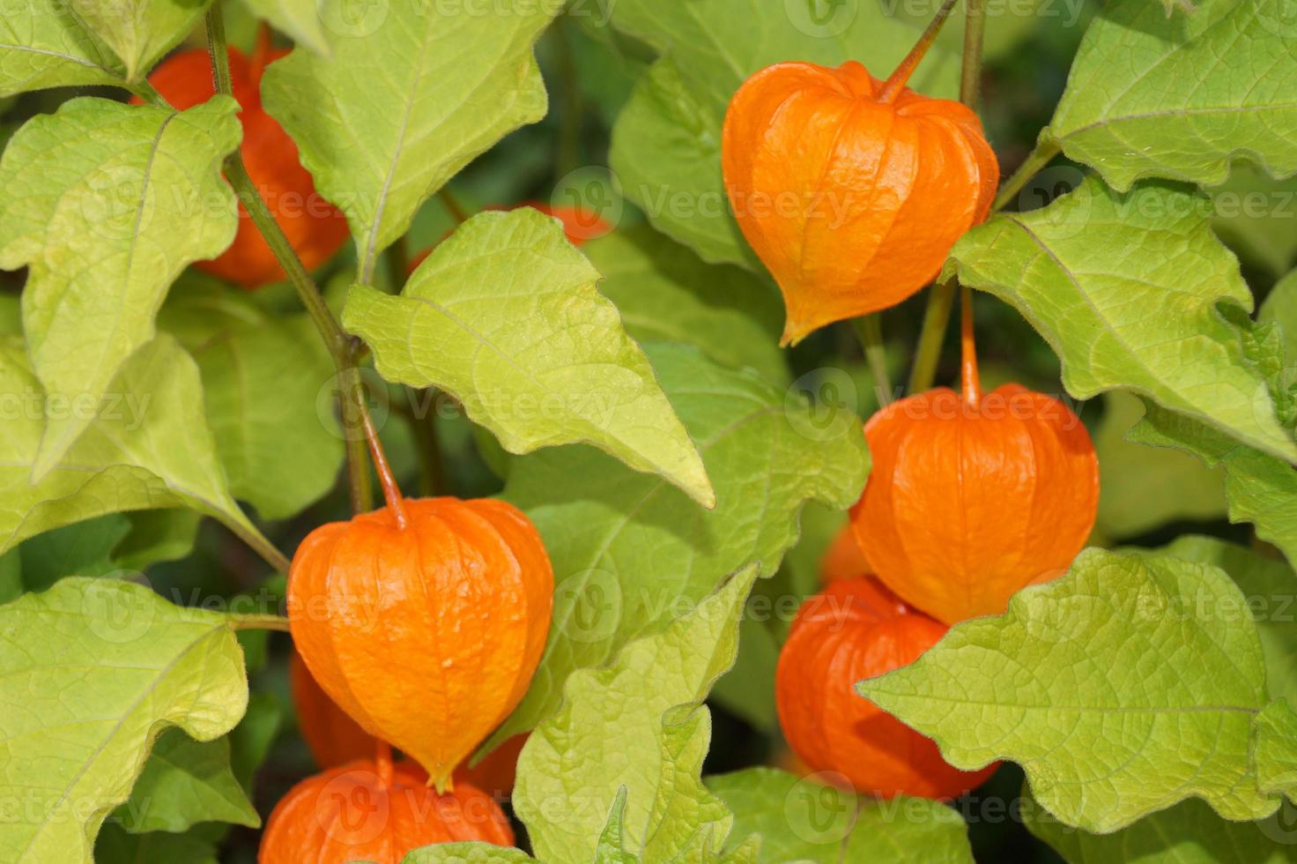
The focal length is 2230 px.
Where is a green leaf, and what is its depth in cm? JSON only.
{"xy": [1100, 689], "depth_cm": 39.0}
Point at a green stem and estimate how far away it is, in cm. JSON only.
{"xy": [876, 354], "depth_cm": 47.5}
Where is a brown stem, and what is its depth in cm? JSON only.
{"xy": [384, 472], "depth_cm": 39.5}
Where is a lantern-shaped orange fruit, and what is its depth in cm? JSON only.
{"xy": [975, 492], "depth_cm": 40.5}
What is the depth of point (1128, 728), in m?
0.389
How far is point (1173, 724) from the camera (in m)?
0.393
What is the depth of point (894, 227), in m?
0.393
